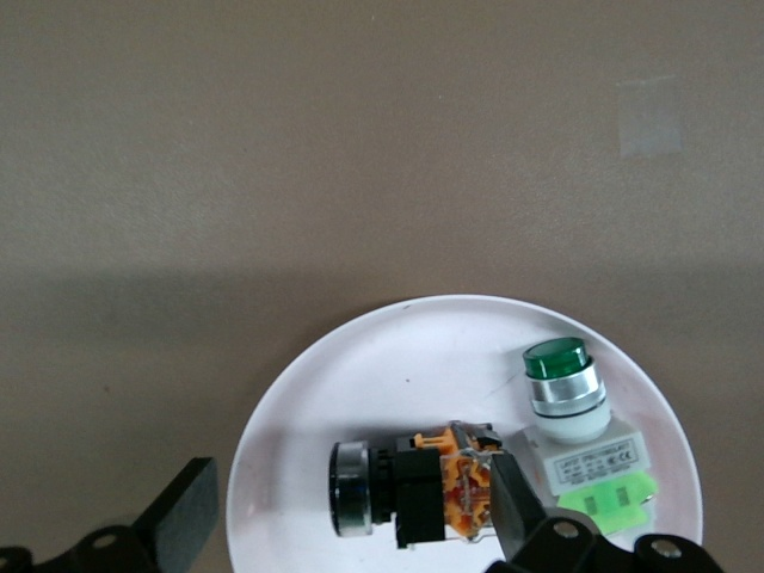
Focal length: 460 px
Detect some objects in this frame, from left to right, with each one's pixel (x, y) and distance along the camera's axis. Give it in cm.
1. white plate: [400, 369]; 19.1 cm
2. green indicator light: [560, 357]; 16.8 cm

